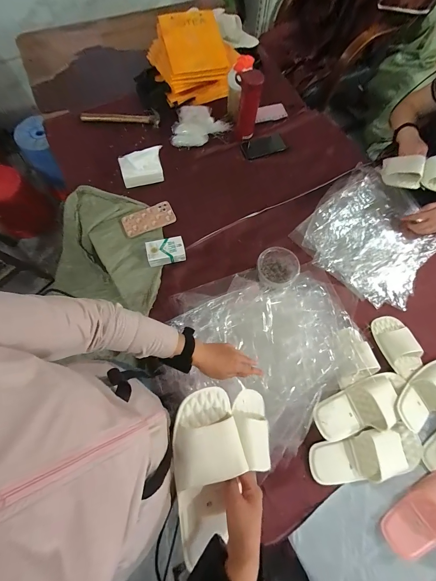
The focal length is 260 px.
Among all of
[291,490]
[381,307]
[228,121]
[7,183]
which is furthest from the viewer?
[7,183]

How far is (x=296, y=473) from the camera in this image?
62.4 centimetres

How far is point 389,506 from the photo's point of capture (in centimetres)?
59.4

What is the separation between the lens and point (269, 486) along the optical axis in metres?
0.615

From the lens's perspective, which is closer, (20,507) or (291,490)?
(20,507)

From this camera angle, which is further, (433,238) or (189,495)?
(433,238)

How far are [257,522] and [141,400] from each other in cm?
24.1

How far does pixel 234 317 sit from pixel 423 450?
54.9cm

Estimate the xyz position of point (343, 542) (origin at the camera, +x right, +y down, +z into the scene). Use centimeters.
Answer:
(27.3, 54.7, 57.9)

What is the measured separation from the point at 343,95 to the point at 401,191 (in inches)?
46.85

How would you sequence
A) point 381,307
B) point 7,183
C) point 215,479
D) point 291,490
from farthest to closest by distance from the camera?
1. point 7,183
2. point 381,307
3. point 291,490
4. point 215,479

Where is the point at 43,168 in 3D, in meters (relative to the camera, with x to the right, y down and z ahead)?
(-0.857, -0.602, 1.292)

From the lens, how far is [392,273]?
780 mm

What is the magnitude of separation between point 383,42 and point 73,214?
163.1 cm

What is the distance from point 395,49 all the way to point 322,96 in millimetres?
518

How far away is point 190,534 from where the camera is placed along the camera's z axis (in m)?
0.425

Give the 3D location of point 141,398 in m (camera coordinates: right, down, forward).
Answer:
(-0.127, 0.179, 0.441)

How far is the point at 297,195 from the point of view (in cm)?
86.1

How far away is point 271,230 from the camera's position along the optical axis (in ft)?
2.698

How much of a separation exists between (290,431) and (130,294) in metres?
0.534

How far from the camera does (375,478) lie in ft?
1.988

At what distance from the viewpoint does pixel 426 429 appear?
0.651 metres

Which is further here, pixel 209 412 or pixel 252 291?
pixel 252 291
